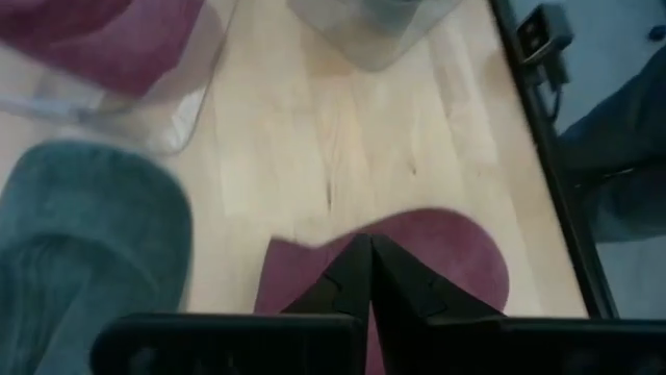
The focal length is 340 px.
Question: how far the green hat near (84, 240) from the maroon hat near (311, 259)
Answer: 169 mm

Question: What depth would a depth sensor at the camera report for the maroon hat near (311, 259)?
Answer: 293 mm

Question: Nearer to camera: the green hat near (84, 240), or the point at (247, 245)?
Answer: The green hat near (84, 240)

Question: the depth at the point at (44, 207)?
Answer: 240 mm

Question: distance from camera to the point at (179, 214)?
Answer: 286 mm

Question: Give me the depth of the point at (490, 291).
Answer: 265 mm

Question: Range to the point at (500, 194)?
Answer: 342 mm

